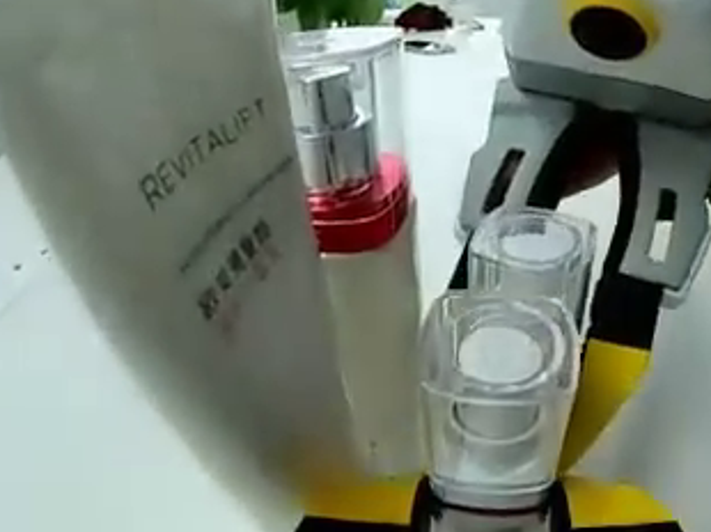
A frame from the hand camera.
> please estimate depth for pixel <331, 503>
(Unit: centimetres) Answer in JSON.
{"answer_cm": 9.8}
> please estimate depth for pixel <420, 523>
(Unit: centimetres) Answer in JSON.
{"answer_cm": 9.5}
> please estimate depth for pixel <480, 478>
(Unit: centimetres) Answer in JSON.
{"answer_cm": 9.0}
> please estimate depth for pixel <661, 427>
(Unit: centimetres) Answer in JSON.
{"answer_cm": 18.4}
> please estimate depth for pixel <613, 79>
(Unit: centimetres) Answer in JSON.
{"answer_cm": 13.1}
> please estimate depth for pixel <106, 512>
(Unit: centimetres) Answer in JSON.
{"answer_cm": 19.1}
